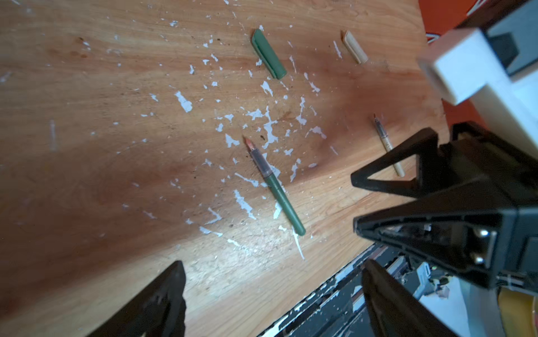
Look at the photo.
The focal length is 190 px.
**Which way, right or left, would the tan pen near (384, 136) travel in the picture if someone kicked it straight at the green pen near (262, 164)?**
left

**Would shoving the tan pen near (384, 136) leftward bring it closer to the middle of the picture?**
yes

